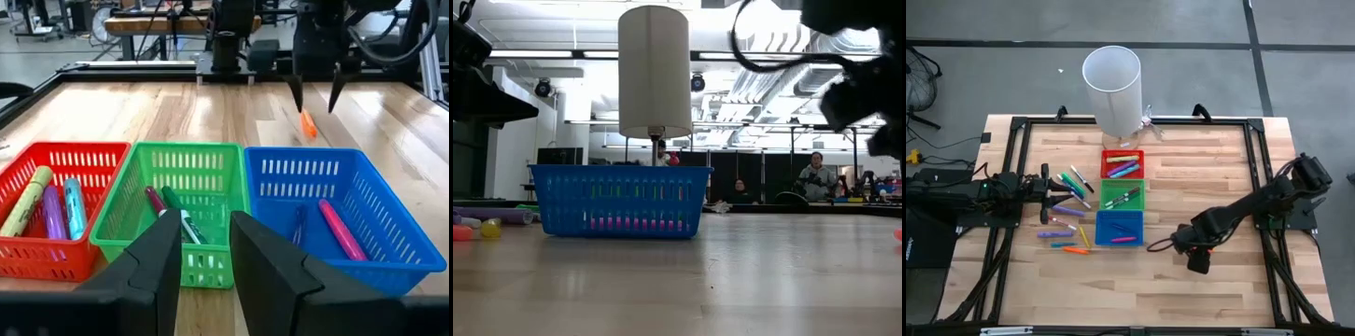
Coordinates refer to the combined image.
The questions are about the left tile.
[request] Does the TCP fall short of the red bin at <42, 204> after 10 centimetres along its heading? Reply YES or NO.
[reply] YES
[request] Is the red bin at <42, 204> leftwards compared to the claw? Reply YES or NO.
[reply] YES
